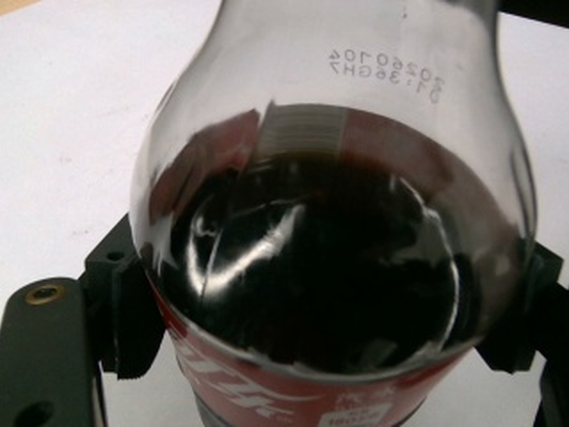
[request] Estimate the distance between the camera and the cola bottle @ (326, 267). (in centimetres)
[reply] 6.6
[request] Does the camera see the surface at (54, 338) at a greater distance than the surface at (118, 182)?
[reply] No
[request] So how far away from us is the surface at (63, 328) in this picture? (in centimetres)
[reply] 6.2
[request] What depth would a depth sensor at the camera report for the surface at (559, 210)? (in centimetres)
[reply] 22.5
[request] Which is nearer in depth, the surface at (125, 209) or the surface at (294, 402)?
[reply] surface at (294, 402)
